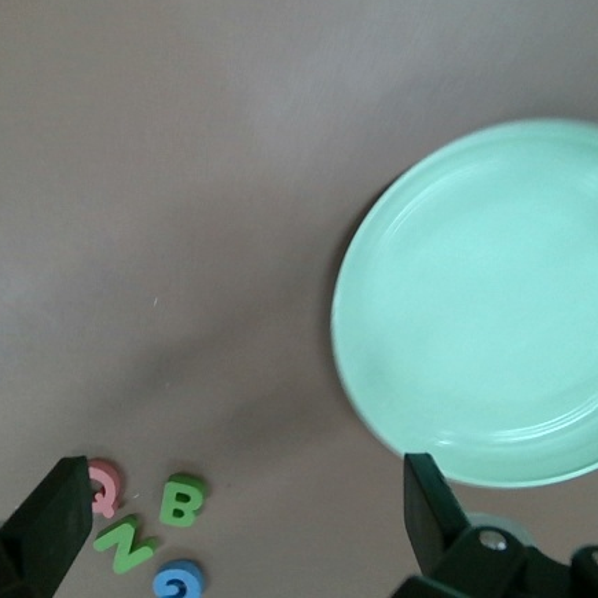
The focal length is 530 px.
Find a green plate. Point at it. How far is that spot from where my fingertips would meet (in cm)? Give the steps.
Where the fingertips would meet: at (247, 463), depth ≈ 16.4 cm
Green plate: at (524, 312), depth ≈ 29.7 cm
Ahead = object depth − fingertip depth = 29.7 − 16.4 = 13.3 cm
Right of the fingertips ≈ 14.7 cm
Down from the fingertips ≈ -3.6 cm
Straight-line distance = √(ahead² + right² + down²) = √(13.3² + 14.7² + (-3.6)²) = 20.1 cm
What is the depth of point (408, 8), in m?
0.270
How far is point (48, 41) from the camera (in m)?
0.282
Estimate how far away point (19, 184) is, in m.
0.299
